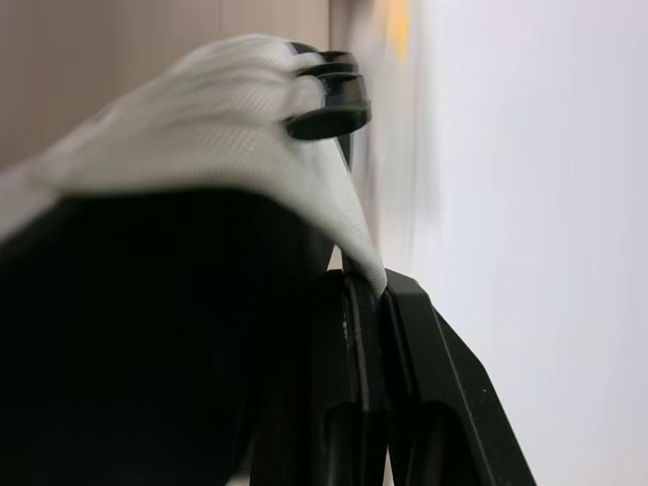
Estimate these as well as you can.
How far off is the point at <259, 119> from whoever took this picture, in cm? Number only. 7.0
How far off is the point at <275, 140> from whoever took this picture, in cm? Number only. 7.0
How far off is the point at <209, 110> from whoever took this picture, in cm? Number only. 7.2
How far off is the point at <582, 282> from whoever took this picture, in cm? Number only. 49.8
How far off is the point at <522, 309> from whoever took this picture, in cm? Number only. 51.8
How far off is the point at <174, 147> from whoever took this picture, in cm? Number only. 7.0
